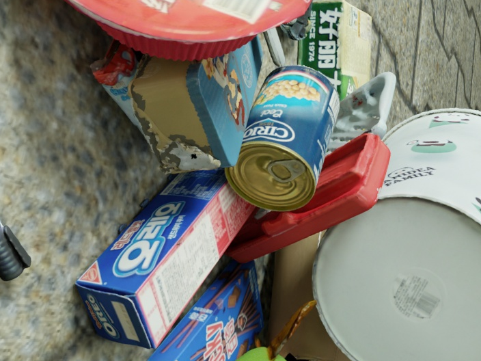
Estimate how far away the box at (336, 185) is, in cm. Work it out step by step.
Edge pixels: (393, 73), (243, 261)
Real size ≈ 23.0 cm
Size in pixels = √((393 - 243)² + (261 - 73)²) = 241 px
Focal length ≈ 630 px
Distance = focal length · real size / size in pixels = 630 · 23.0 / 241 = 60.1 cm
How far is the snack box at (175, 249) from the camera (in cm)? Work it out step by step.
Edge pixels: (231, 188), (97, 333)
Real size ≈ 16.2 cm
Size in pixels = √((231 - 97)² + (333 - 188)²) = 197 px
Distance = focal length · real size / size in pixels = 630 · 16.2 / 197 = 51.8 cm
